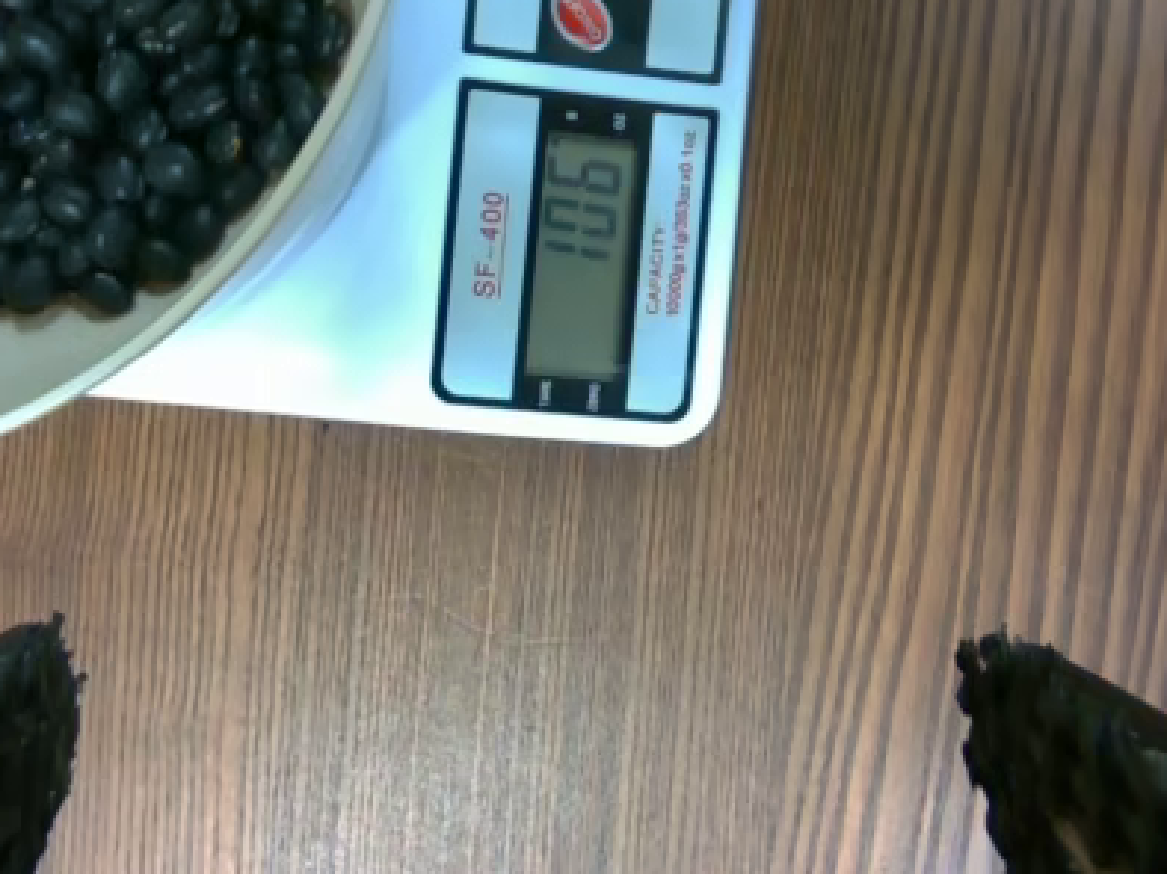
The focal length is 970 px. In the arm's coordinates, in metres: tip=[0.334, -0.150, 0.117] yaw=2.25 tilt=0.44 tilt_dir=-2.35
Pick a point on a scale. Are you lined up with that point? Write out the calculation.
Scale: at (499, 300)
Where the gripper would land: (570, 483)
Gap right in the image ≈ -0.016 m
Gap up in the image ≈ 0.041 m
Image right, in the arm's axes = (cos(yaw), sin(yaw)) = (cos(2.25), sin(2.25)) = (-0.628, 0.778)
Image up, in the arm's axes = (-sin(yaw), cos(yaw)) = (-0.778, -0.628)
Move = gap right · image right + gap up · image up = -0.016 · (-0.628, 0.778) + 0.041 · (-0.778, -0.628) = (-0.022, -0.038) m
New position = tip + move = (0.334, -0.150) + (-0.022, -0.038) = (0.312, -0.188) m
Distance to move = √((-0.022)² + (-0.038)²) = 0.044 m
Lined up (within 0.02 m)? 0.044 ≥ 0.02, so no
